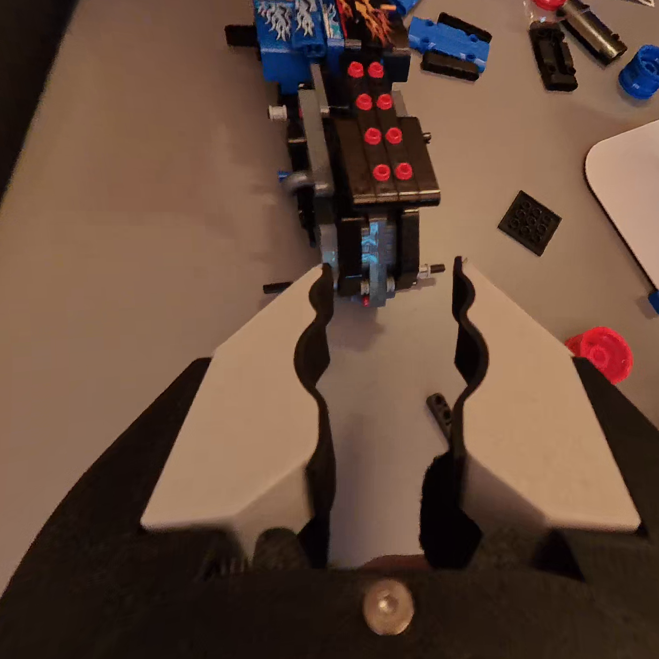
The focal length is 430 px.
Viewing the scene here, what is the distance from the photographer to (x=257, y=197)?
241 mm

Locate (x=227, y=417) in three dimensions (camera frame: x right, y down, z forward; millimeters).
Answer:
(-17, 15, 82)

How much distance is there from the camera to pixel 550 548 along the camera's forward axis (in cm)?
6.1

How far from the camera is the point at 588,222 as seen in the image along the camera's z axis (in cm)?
25.3

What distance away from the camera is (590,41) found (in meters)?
0.28

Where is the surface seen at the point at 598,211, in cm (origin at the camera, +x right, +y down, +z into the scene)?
(17.8, -7.8, 25.5)

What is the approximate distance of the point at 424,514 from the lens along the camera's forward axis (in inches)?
8.05

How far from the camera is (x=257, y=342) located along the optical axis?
0.10 m

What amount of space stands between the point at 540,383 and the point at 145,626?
71 millimetres

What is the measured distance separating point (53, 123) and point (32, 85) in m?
0.02

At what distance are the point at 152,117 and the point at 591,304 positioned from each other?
0.27 meters

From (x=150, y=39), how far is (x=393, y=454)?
270 mm

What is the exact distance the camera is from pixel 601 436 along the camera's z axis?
0.07 meters

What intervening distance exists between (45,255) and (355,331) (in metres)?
0.15

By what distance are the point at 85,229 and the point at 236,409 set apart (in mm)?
188

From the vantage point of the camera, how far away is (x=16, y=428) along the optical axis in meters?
0.20

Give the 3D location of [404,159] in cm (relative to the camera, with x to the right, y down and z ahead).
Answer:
(2.9, -6.2, 15.2)

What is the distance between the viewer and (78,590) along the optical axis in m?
0.06
